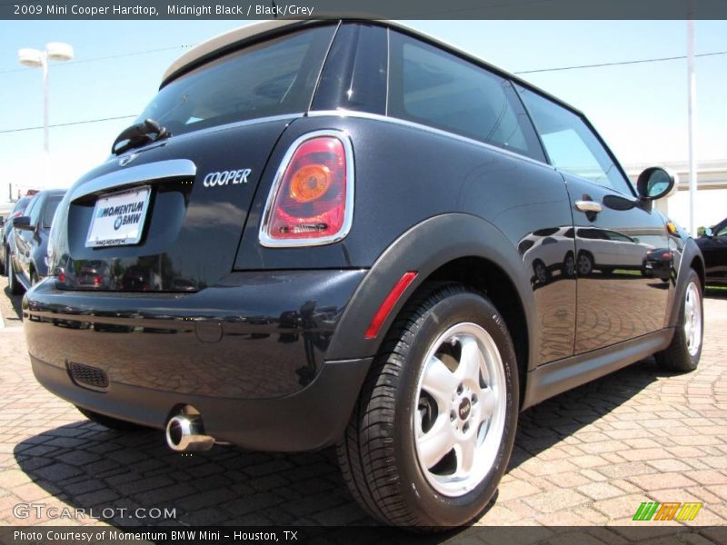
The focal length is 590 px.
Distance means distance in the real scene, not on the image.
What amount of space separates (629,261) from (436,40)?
5.20 feet

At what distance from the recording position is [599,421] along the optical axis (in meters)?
3.12

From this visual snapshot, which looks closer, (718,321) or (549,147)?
(549,147)

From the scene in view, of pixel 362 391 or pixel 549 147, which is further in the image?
pixel 549 147

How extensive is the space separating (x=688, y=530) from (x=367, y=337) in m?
1.27

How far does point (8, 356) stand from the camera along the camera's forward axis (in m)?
5.19

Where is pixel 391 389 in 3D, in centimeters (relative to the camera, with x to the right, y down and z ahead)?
(8, 32, 163)

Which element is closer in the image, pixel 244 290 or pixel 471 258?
pixel 244 290

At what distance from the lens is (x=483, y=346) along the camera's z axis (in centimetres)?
202

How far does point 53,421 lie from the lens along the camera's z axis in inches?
128

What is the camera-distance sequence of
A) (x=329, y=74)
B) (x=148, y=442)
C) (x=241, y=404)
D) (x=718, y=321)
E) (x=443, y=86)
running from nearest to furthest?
(x=241, y=404) → (x=329, y=74) → (x=443, y=86) → (x=148, y=442) → (x=718, y=321)

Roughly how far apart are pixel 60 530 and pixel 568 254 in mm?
2160

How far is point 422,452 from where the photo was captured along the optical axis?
177cm

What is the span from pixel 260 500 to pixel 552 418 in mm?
1723

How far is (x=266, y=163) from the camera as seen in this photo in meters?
1.72

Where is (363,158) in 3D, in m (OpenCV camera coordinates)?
(0.00, -0.33, 1.69)

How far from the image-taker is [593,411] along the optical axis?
3309 millimetres

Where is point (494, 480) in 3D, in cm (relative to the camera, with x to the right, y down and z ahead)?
(44, 70, 198)

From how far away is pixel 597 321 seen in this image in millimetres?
2730

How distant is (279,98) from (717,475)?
2.22 meters

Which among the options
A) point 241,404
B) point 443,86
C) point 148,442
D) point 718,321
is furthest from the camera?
point 718,321

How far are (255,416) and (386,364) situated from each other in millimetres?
381

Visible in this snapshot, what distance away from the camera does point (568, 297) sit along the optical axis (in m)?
2.49
